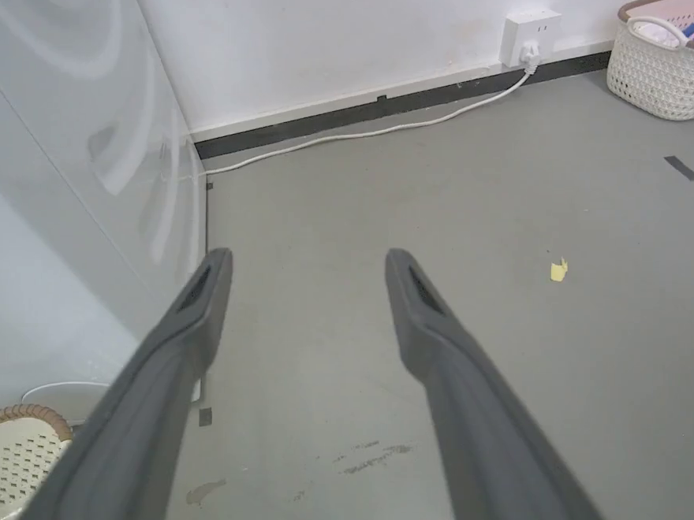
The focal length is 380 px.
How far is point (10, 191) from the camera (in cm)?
21.8
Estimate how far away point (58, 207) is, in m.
0.260
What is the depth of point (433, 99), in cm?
81.2
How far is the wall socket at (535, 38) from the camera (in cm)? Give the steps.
Actual size ≈ 11.3 cm
Opposite edges: (502, 38), (558, 38)
Size in pixels = 558 − 502 = 56 px
Distance = focal length × actual size / size in pixels = 380 × 11.3 / 56 = 76.7 cm
